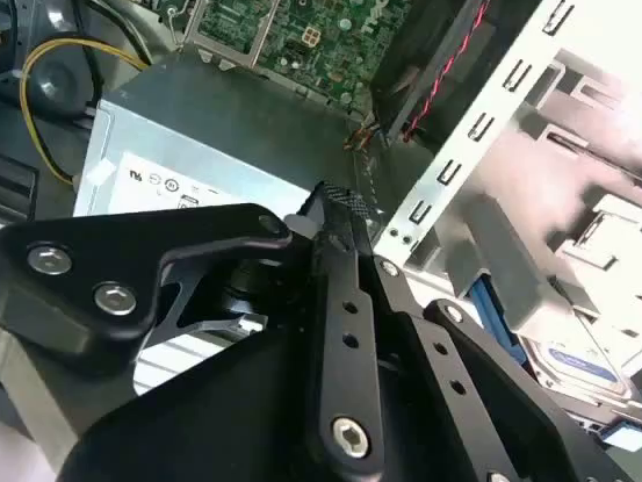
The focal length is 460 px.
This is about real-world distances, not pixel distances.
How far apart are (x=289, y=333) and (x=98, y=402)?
38 mm

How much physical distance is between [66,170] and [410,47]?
233 mm

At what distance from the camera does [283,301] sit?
117 mm

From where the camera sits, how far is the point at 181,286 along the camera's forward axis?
9.7 cm

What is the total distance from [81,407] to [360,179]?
0.21m

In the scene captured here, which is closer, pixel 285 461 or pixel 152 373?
pixel 285 461

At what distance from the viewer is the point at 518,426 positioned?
0.10m

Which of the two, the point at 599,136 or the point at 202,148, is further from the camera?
the point at 599,136

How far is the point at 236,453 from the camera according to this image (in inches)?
2.53

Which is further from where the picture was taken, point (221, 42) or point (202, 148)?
point (221, 42)

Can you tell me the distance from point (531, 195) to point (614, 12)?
139 millimetres

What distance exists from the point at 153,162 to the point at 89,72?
17.7 centimetres

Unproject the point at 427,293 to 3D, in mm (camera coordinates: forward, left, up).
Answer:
(448, -102, -50)

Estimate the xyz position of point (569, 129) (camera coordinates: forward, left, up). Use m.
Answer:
(0.347, -0.185, 0.083)

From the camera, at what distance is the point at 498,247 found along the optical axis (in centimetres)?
33.2

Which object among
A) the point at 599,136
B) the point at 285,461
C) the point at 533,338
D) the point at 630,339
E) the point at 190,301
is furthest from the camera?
the point at 630,339

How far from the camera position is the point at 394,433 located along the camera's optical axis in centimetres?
8.1

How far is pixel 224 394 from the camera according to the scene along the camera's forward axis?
7.3 centimetres

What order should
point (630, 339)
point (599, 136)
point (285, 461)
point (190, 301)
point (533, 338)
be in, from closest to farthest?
point (285, 461) < point (190, 301) < point (533, 338) < point (599, 136) < point (630, 339)

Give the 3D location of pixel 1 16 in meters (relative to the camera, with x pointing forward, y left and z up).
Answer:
(0.285, 0.207, 0.145)

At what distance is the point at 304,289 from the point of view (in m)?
0.11

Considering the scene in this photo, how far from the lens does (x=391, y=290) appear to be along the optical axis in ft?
0.40
